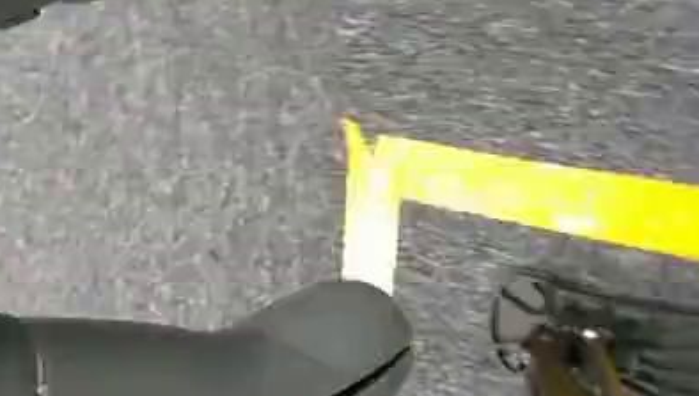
Check: pixel column 648, row 352 nearer than 130 centimeters to camera?
=> yes
How far is pixel column 47, row 306 from where the picture was taken in centimeters? Reply in plain English.
=> Pixel column 47, row 306 is at a depth of 117.4 centimeters.
From the camera, how far is pixel column 391, row 31 in centimeters? Reply in plain English.
=> In this image, the depth of pixel column 391, row 31 is roughly 73.4 centimeters.
From where the camera stands, is pixel column 80, row 190 or pixel column 428, row 112 closer? Reply in plain English.
=> Of pixel column 80, row 190 and pixel column 428, row 112, the lower depth value goes to pixel column 428, row 112.
What's the distance from my viewpoint to pixel column 646, row 119 in centimeters? Reply in plain English.
=> The camera is separated from pixel column 646, row 119 by 60.7 centimeters.
